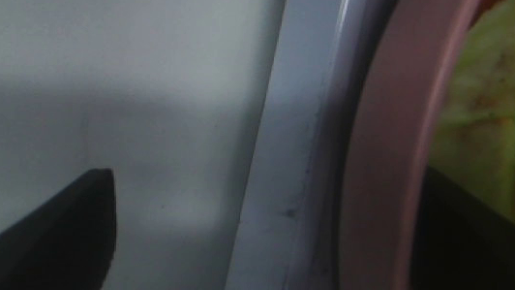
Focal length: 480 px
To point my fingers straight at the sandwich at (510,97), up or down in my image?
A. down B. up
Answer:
B
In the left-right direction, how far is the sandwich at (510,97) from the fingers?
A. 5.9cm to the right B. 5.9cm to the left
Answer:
A
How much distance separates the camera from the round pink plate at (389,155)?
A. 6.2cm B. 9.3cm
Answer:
B
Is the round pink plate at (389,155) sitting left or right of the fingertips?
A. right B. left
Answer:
A
